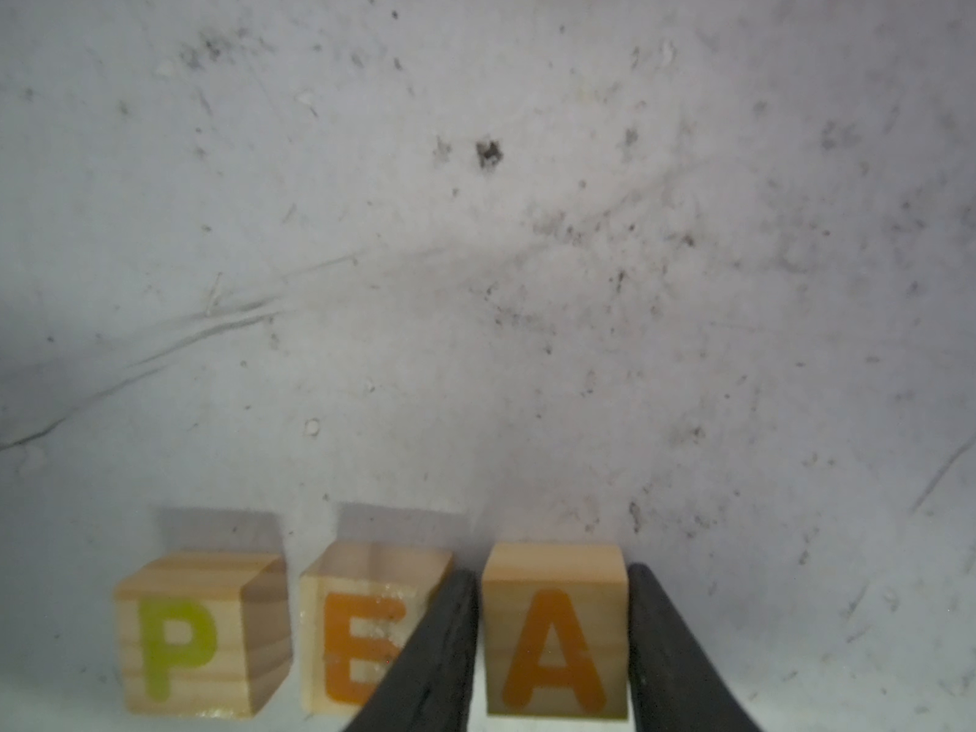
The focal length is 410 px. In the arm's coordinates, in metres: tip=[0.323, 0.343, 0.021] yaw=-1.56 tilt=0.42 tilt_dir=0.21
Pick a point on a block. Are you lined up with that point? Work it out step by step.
Block: at (555, 590)
Where the gripper would land: (548, 591)
Offset right in the image ≈ 0.002 m
Offset up in the image ≈ 0.005 m
Image right, in the arm's axes = (cos(yaw), sin(yaw)) = (cos(-1.56), sin(-1.56)) = (0.011, -1.000)
Image up, in the arm's axes = (-sin(yaw), cos(yaw)) = (1.000, 0.011)
Move = offset right × image right + offset up × image up = 0.002 × (0.011, -1.000) + 0.005 × (1.000, 0.011) = (0.005, -0.002) m
New position = tip + move = (0.323, 0.343) + (0.005, -0.002) = (0.328, 0.341) m
Length of the move = √(0.005² + (-0.002)²) = 0.005 m
Lined up (within 0.02 m)? 0.005 < 0.02, so yes
